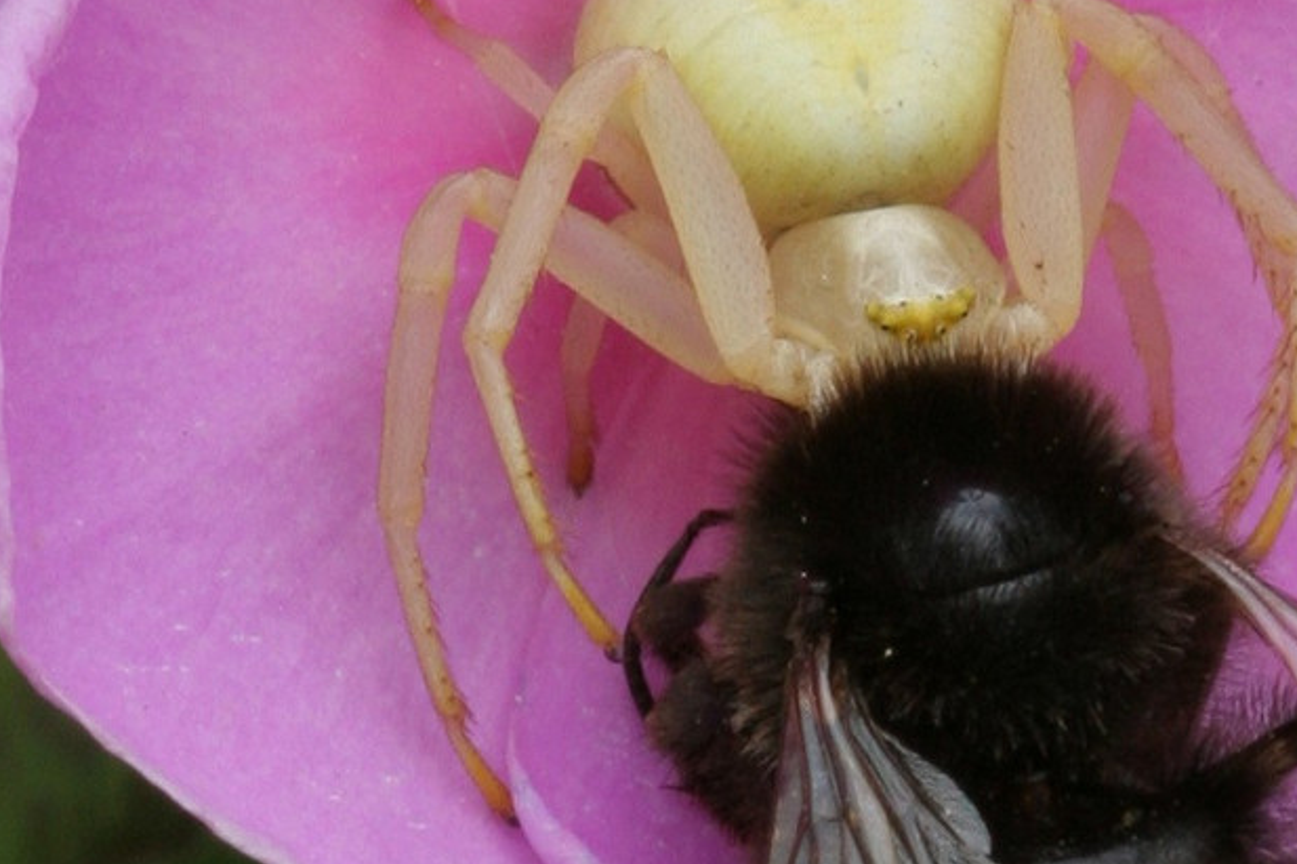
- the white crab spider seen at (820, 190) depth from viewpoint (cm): 6.8
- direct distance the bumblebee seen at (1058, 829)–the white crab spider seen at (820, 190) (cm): 0.9
